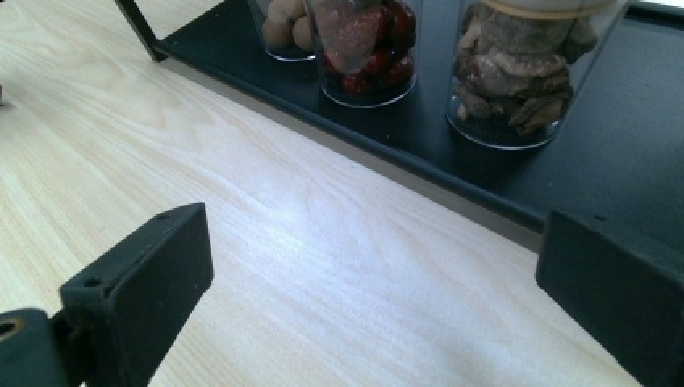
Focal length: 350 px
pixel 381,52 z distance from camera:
0.192 meters
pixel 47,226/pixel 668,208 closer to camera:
pixel 668,208
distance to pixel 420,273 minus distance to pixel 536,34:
0.026 meters
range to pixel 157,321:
0.070 meters
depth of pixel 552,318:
0.143 meters
